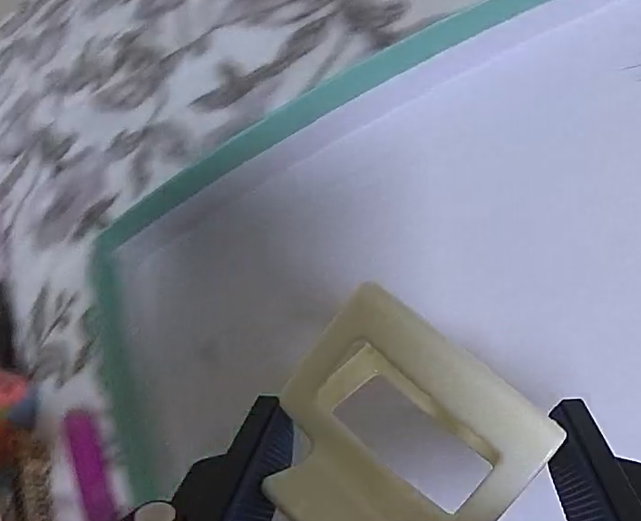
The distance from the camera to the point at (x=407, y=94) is 0.221 metres.
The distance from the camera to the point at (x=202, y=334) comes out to 0.232 metres.
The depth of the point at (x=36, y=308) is 0.296 metres.
